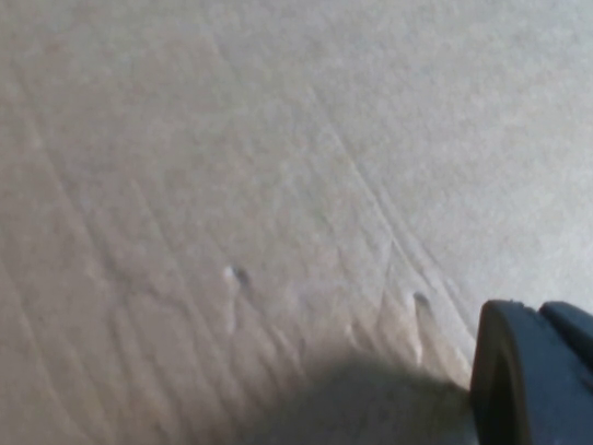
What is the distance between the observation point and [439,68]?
0.139 meters

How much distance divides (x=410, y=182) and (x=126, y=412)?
0.213ft

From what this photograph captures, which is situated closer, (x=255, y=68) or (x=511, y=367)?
(x=511, y=367)

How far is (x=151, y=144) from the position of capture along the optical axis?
0.099 meters

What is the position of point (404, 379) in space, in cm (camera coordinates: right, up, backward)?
(1.6, -2.4, -10.2)

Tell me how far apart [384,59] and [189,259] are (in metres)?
0.063

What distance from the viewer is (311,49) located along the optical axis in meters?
0.124

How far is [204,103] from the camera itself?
0.351ft

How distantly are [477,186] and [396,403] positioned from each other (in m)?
0.049

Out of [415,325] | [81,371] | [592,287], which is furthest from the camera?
[592,287]

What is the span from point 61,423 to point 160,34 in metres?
0.063

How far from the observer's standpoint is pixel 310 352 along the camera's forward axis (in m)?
0.096

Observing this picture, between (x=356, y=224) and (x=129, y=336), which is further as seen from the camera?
(x=356, y=224)

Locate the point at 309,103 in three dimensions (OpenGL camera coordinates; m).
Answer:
(0.002, 0.021, -0.118)

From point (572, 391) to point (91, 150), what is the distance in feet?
0.235

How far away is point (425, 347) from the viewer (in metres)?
0.106

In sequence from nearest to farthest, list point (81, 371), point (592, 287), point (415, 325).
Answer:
point (81, 371) → point (415, 325) → point (592, 287)

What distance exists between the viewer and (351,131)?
119 millimetres

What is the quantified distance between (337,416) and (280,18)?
0.072m

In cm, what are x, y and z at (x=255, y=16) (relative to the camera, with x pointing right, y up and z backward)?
(-0.7, 3.7, -12.1)

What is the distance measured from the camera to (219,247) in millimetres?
97

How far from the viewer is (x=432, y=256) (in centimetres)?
11.5

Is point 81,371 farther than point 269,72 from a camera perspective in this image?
No
